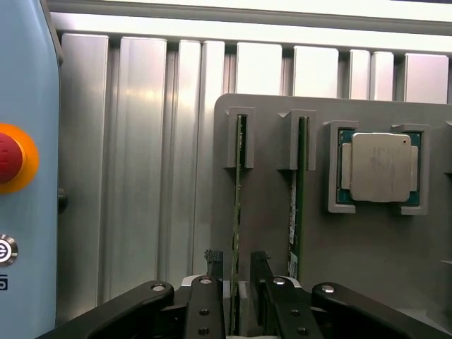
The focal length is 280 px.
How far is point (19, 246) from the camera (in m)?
0.150
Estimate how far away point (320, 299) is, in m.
0.094
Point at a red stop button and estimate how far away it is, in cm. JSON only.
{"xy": [11, 151], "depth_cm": 13.6}
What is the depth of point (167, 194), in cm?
19.0
